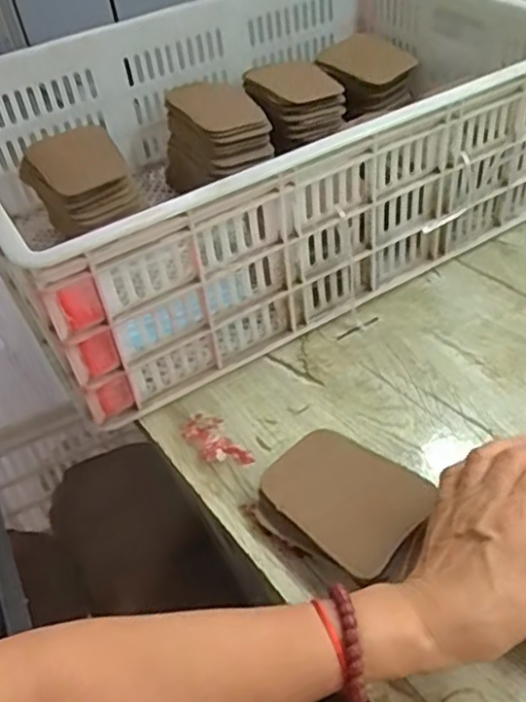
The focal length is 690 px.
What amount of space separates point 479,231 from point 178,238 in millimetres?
376

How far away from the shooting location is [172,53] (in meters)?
0.865

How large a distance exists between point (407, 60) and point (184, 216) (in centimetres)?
52.5

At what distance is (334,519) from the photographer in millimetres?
494

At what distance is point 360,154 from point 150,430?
294 millimetres

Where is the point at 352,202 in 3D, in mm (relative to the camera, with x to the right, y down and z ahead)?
(80, -133, 607)

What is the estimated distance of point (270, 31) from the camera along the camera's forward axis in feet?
3.033

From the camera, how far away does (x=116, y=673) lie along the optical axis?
0.319 metres

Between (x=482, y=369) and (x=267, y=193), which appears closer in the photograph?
(x=267, y=193)

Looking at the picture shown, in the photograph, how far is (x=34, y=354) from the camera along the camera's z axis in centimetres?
159.7

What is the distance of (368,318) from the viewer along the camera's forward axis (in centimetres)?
67.2

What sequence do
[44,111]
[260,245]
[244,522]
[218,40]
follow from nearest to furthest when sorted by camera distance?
1. [244,522]
2. [260,245]
3. [44,111]
4. [218,40]

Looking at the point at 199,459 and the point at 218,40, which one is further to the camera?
the point at 218,40

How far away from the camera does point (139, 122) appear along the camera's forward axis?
2.910 ft

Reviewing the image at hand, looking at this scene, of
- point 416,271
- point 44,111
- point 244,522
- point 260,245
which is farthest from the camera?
point 44,111

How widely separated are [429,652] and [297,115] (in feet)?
2.154

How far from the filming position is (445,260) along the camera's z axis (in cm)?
71.6

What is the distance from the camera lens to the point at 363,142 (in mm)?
561

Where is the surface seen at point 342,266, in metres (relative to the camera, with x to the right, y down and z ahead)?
(0.075, -0.080, 0.643)

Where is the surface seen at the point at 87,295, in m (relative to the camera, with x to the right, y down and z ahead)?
(-0.127, -0.041, 0.501)

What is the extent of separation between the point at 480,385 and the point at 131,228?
0.322m

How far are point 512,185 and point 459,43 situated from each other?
0.282 m

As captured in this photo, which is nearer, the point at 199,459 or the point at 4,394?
the point at 199,459
